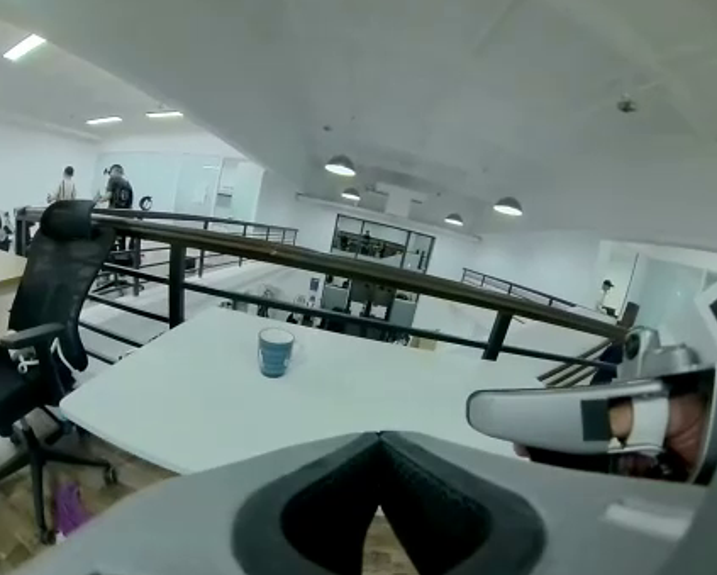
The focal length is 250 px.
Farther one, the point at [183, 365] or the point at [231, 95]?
point at [231, 95]
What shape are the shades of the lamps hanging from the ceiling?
Dome-shaped
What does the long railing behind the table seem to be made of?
The railing seems to be made of dark metal.
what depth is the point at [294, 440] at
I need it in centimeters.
39.3
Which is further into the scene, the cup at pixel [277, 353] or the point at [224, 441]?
cup at pixel [277, 353]
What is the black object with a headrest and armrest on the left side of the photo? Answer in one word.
Chair
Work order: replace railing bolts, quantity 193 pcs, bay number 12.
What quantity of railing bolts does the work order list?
193 pcs
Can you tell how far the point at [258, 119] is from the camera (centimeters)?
351.9
